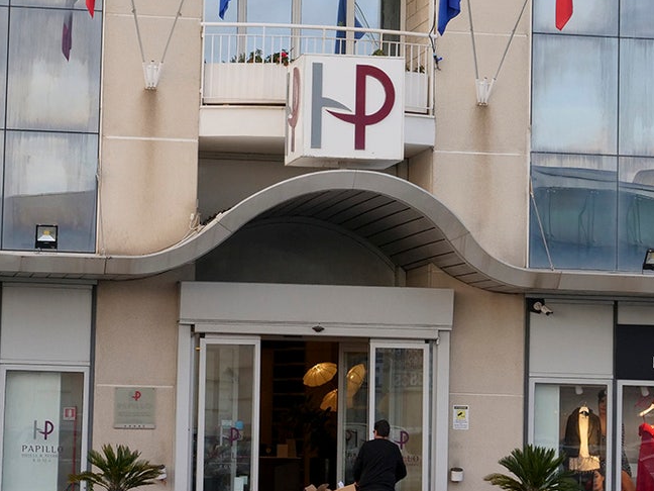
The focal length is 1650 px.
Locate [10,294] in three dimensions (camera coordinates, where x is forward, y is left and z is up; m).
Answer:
(19.63, 3.79, -0.59)

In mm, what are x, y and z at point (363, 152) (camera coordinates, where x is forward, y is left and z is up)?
(18545, -414, 1051)

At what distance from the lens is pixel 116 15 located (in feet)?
65.4

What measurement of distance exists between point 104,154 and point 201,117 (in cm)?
125

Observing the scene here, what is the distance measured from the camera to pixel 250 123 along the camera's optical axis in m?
19.7

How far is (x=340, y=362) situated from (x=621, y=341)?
11.7ft

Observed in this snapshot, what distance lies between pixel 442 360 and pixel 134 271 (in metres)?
4.07

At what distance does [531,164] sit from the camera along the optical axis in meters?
20.6

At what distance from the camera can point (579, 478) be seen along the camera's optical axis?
20620 millimetres

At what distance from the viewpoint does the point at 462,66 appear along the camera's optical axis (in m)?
20.5

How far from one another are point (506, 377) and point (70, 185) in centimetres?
586

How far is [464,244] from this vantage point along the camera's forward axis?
18.6m

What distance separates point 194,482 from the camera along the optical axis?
19.7 meters

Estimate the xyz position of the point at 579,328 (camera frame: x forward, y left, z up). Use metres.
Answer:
(20.75, -3.18, -1.05)

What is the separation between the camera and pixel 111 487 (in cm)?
1833

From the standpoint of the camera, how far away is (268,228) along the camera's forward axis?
71.4ft

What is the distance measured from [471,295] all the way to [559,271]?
119 cm

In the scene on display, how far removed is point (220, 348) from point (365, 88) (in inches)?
145
